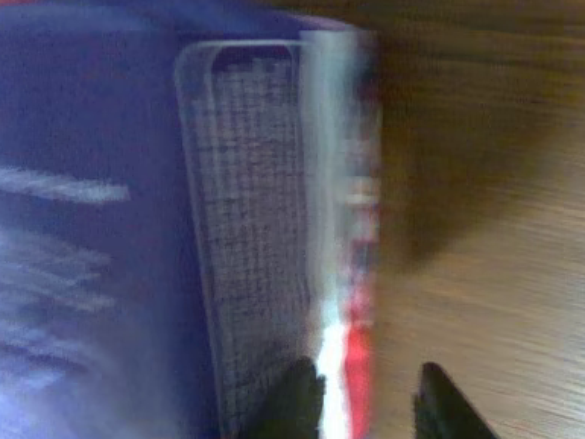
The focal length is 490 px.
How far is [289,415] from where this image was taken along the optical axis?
0.073 meters

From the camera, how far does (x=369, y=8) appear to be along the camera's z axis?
95mm

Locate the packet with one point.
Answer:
(66,207)

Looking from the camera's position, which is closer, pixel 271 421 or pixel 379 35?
pixel 271 421

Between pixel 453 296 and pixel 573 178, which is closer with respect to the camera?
pixel 573 178

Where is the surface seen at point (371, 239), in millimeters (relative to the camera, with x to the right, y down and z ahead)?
(18, 5, 113)

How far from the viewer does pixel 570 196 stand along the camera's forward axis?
86mm

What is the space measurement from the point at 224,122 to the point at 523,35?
0.054 meters

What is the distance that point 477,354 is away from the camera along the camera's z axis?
0.355 ft

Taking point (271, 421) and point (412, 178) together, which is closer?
point (271, 421)

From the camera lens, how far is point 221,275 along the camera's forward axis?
8.9 centimetres

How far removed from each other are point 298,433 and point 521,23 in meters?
0.077

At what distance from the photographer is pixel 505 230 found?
3.74 inches

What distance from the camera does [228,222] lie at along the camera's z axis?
88 millimetres

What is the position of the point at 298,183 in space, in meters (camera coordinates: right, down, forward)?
(0.001, -0.007, 0.092)

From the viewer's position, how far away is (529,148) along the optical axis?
0.286 ft

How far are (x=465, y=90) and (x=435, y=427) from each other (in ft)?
0.196
